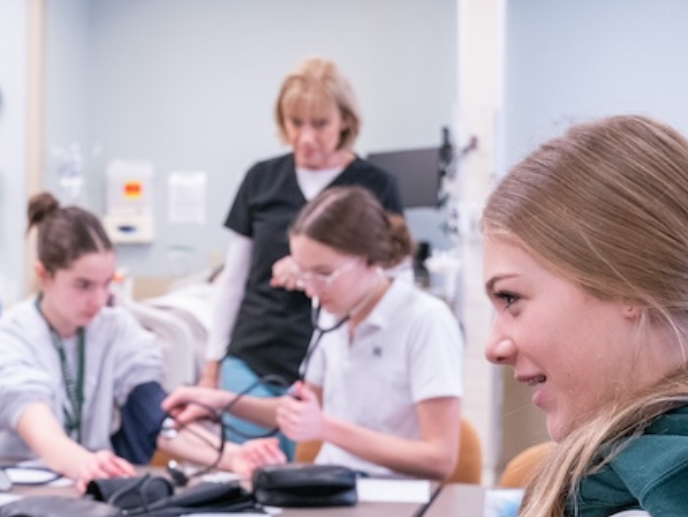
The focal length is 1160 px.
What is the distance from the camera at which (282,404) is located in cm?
217

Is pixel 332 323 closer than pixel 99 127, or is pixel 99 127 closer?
pixel 332 323

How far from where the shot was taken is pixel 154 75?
636cm

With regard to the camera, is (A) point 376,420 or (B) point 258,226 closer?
(A) point 376,420

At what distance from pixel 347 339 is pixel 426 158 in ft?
9.99

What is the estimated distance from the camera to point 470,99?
5.66 m

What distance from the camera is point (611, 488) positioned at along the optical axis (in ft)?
2.91

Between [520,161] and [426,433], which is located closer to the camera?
[520,161]

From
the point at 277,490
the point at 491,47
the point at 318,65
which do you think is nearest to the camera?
the point at 277,490

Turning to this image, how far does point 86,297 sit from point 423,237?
11.5ft

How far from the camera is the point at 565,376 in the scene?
101 cm

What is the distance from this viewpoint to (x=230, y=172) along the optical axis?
247 inches

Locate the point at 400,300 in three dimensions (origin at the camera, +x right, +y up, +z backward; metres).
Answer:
(0.12, -0.09, -2.47)

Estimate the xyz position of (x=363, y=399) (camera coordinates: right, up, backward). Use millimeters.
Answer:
(40, -302, -2489)

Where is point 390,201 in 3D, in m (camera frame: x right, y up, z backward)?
(0.12, 0.15, -3.17)

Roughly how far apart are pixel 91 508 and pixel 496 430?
422 centimetres

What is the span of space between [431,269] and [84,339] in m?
2.95

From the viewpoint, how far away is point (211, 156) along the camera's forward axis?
6.30 metres

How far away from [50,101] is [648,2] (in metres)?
3.02

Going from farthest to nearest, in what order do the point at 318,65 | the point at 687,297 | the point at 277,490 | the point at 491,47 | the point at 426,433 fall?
the point at 491,47, the point at 318,65, the point at 426,433, the point at 277,490, the point at 687,297

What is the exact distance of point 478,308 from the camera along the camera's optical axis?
5614mm

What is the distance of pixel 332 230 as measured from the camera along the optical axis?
2425 millimetres

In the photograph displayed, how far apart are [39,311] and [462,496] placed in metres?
1.07
